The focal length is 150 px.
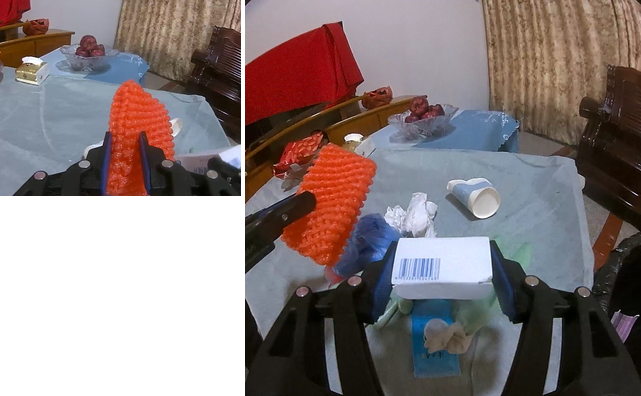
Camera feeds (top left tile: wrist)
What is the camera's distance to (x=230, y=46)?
133.4 centimetres

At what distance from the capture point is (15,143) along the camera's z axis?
0.817 ft

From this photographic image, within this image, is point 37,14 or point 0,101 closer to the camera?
point 0,101

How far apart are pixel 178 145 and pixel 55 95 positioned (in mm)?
375

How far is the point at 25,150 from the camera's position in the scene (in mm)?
242

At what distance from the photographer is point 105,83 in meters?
0.505

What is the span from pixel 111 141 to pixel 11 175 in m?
0.230

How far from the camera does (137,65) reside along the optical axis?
81.6 cm

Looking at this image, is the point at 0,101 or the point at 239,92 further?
the point at 239,92

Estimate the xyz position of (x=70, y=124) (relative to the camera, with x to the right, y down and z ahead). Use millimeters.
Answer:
(-117, 62, 333)

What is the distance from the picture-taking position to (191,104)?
461mm

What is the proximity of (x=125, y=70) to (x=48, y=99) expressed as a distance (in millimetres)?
415

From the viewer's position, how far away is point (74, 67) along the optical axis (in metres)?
0.618

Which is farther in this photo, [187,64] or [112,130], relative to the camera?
[187,64]

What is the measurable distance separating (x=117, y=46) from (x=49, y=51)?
152.8 centimetres

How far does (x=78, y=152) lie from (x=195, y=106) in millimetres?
379

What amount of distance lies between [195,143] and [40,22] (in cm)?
142.4

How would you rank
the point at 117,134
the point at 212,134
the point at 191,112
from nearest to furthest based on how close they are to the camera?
the point at 117,134, the point at 212,134, the point at 191,112

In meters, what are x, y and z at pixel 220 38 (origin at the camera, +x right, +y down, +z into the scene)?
(1.203, -0.712, 1.379)

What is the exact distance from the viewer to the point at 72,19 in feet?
5.382

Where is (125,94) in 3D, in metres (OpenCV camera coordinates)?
(0.004, -0.003, 0.138)

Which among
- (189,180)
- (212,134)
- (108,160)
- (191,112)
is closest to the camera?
(189,180)

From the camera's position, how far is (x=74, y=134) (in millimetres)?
310
